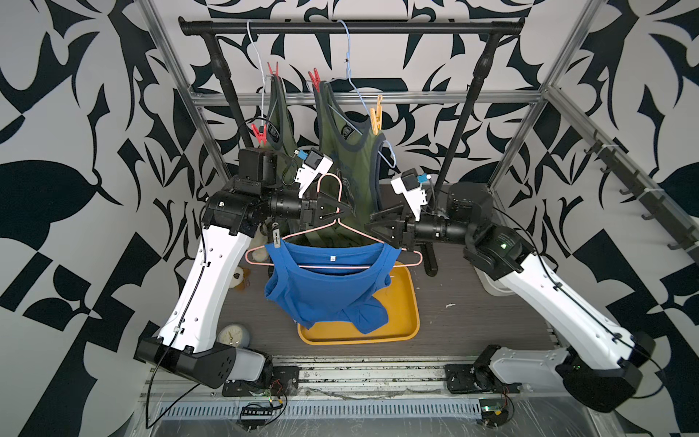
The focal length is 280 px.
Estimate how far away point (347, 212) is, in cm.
56.6
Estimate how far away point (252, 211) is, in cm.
44.3
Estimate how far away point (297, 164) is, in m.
0.507
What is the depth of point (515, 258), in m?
0.445
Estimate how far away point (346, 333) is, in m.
0.848
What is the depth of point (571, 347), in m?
0.495
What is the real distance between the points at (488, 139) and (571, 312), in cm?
85.9
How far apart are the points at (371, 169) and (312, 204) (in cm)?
22.9
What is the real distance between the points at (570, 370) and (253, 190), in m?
0.615
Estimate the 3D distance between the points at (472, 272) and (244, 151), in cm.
84.2
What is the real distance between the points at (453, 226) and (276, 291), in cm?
45.5
